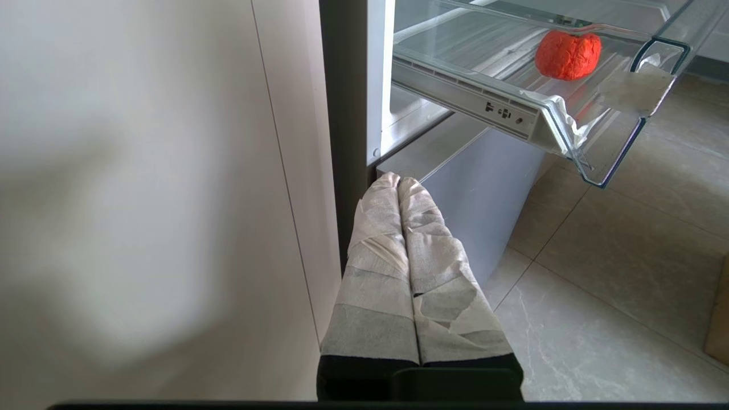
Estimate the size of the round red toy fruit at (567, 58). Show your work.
Real size ≈ 5.3 cm
Edges: (566, 79), (569, 34)
Apparent size = √((569 − 566)² + (79 − 34)²) = 45 px
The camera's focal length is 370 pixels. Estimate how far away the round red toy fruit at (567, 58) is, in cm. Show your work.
Depth = focal length × real size ÷ apparent size = 370 × 5.3 ÷ 45 = 43.6 cm
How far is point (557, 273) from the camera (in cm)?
126.8
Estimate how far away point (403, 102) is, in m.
0.450
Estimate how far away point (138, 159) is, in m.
0.250
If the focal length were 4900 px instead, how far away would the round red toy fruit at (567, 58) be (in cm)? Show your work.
Depth = focal length × real size ÷ apparent size = 4900 × 5.3 ÷ 45 = 577.1 cm
